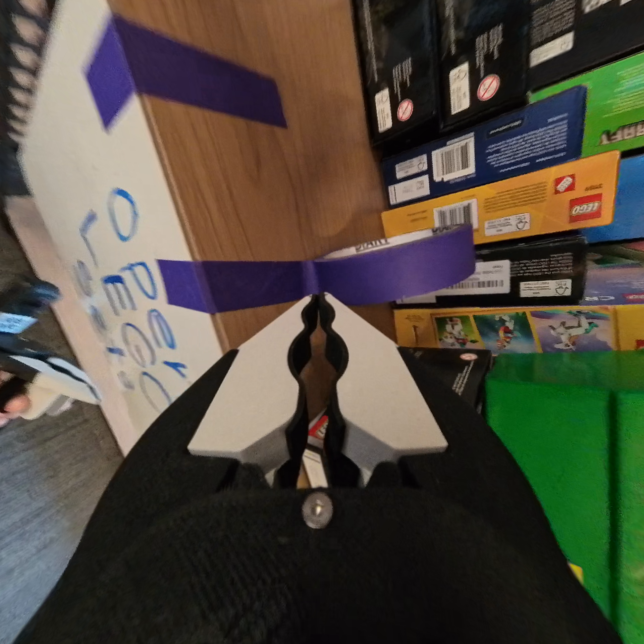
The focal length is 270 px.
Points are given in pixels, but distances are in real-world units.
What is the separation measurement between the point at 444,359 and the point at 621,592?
13.7 cm

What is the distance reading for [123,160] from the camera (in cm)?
12.9

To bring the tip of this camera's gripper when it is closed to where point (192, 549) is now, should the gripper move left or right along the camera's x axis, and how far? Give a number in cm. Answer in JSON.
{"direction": "left", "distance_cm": 2.0}

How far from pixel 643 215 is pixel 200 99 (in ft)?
1.242

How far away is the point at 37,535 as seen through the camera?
54.3 centimetres

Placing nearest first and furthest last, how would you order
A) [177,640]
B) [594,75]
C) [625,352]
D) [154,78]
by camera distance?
[177,640]
[154,78]
[625,352]
[594,75]

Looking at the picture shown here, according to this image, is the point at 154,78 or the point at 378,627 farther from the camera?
the point at 154,78

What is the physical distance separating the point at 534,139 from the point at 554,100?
2.2cm

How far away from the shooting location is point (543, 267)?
19.4cm

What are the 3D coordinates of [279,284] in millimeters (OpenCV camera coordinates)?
(-26, -22, 163)

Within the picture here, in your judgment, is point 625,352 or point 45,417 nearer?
point 625,352

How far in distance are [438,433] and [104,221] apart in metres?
0.212

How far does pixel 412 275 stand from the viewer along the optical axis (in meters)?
0.129

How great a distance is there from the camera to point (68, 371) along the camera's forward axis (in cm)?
35.2

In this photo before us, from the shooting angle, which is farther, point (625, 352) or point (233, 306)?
point (625, 352)

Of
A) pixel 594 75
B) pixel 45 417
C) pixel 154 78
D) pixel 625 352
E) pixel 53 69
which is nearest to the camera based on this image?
pixel 154 78

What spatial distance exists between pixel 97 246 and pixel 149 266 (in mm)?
73

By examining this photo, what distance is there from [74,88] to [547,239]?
29.7cm

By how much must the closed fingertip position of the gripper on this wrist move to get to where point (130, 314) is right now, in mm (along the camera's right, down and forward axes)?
(-138, 7, 43)

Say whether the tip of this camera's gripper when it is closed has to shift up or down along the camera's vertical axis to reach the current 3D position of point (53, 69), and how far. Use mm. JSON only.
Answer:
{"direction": "up", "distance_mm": 116}

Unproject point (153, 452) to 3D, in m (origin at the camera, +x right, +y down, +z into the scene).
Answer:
(-0.040, 0.031, 0.064)

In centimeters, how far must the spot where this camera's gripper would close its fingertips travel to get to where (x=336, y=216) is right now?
8.8

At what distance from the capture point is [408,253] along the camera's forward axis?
0.127 metres

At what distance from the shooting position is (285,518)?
0.049m

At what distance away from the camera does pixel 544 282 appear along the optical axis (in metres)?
0.196

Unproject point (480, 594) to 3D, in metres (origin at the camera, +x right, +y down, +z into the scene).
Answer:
(0.024, 0.041, 0.041)

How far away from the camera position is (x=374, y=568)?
1.70 inches
